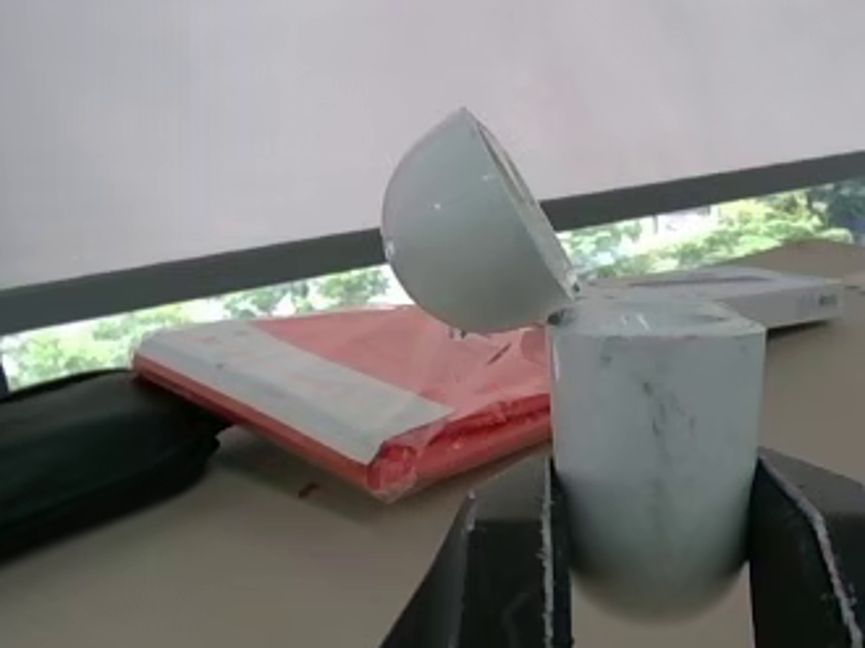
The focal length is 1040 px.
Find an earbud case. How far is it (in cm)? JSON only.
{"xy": [651, 452], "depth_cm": 8.9}
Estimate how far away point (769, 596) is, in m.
0.088
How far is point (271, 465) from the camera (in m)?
0.469
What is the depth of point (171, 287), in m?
0.681
